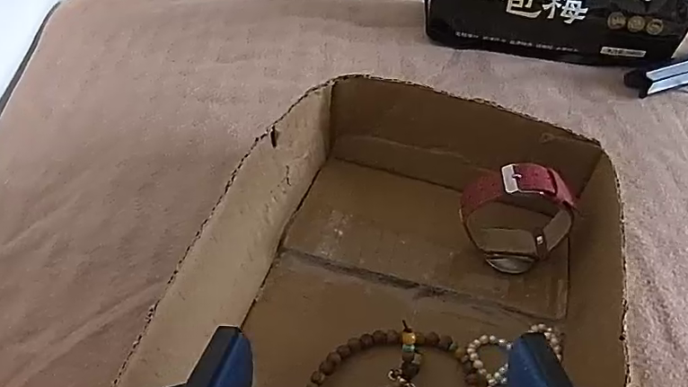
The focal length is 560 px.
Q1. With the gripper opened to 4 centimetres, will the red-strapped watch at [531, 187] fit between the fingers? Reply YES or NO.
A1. NO

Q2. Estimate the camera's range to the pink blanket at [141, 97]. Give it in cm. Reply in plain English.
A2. 38.1 centimetres.

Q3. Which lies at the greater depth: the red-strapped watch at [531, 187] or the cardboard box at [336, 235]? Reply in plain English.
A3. It's the cardboard box.

